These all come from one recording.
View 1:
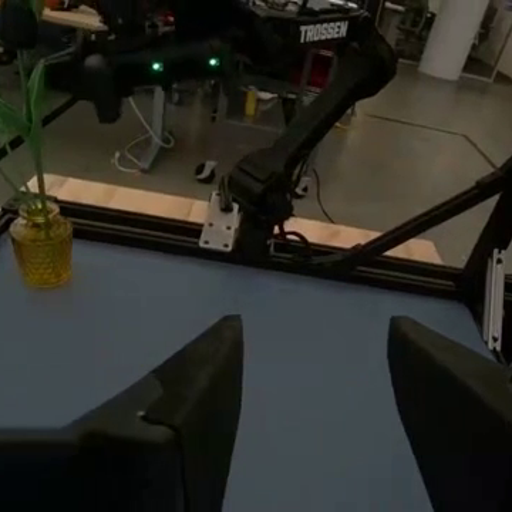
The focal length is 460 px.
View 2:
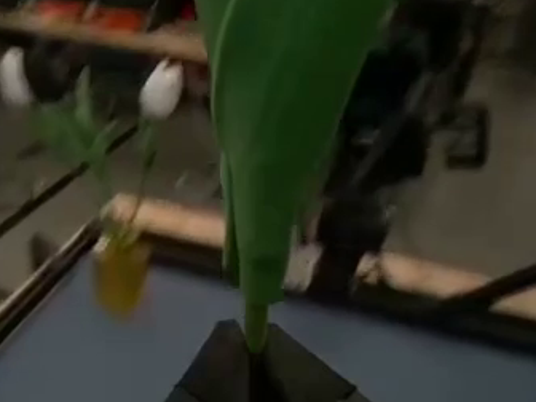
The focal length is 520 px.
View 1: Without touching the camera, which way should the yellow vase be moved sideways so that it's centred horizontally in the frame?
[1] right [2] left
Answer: [1]
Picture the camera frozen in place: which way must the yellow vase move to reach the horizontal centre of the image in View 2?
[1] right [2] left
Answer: [1]
